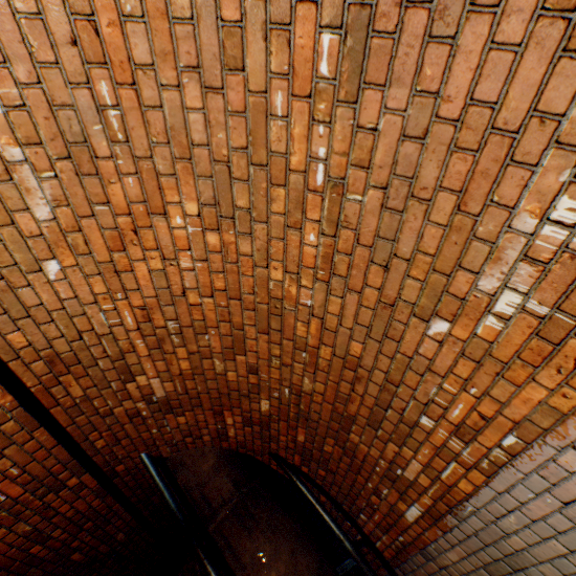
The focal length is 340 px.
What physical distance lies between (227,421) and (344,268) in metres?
2.41

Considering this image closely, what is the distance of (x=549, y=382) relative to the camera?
1454 mm

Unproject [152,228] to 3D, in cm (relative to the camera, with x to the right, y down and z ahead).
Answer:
(-76, -33, 186)

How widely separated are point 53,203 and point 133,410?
208 centimetres

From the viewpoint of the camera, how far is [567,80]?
93 centimetres

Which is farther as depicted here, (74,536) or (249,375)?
(74,536)

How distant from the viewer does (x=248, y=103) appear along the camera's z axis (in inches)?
54.1

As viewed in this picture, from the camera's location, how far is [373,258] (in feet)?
5.49

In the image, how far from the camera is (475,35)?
38.8 inches

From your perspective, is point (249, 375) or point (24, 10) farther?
point (249, 375)

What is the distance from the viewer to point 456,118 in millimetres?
1140

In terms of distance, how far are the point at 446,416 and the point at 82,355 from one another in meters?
2.46

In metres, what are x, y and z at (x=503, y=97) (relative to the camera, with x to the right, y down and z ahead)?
(0.68, -0.60, 1.04)

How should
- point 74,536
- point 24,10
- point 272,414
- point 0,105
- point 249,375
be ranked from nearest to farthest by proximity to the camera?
point 24,10 < point 0,105 < point 249,375 < point 272,414 < point 74,536

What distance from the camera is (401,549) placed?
3397mm

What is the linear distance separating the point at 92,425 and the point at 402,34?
3.50 metres

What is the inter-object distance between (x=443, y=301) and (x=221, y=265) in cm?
124

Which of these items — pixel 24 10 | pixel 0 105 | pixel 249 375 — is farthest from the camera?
pixel 249 375

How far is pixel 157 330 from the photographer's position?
8.03 feet

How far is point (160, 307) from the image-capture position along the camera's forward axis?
229cm

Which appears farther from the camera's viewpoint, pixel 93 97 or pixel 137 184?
pixel 137 184

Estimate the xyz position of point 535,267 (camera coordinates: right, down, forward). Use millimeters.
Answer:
(926, -79, 1253)

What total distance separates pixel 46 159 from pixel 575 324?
2.33 m
